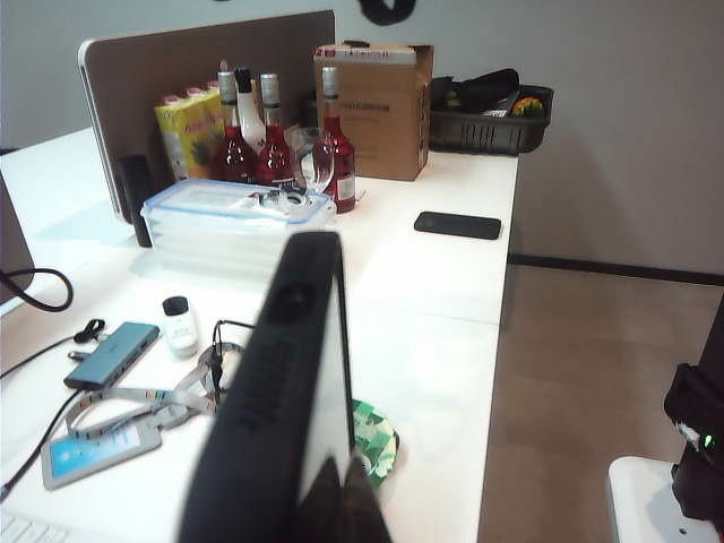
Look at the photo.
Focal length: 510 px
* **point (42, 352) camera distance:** 68.4 centimetres
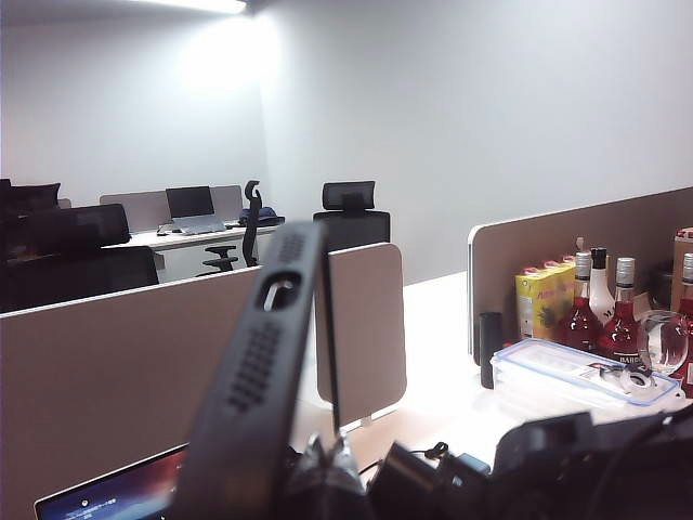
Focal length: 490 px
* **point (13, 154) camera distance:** 403.6 centimetres
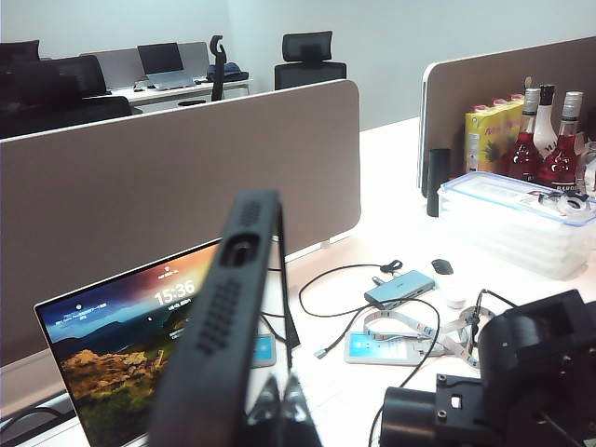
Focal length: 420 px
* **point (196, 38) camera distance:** 473.0 centimetres
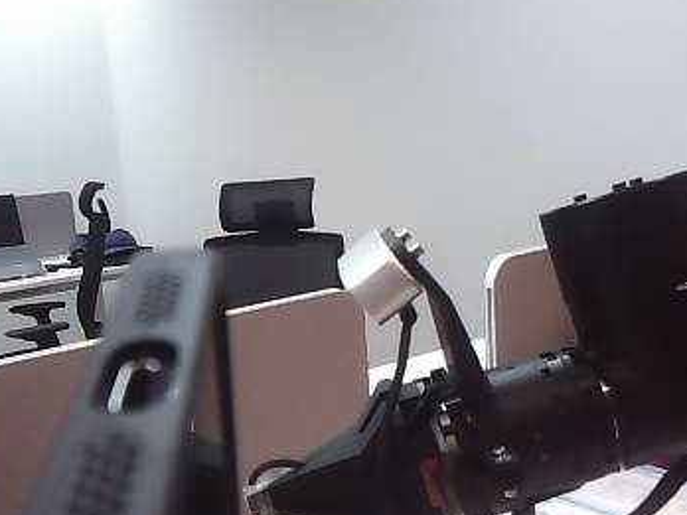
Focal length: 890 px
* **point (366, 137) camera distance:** 340.0 centimetres
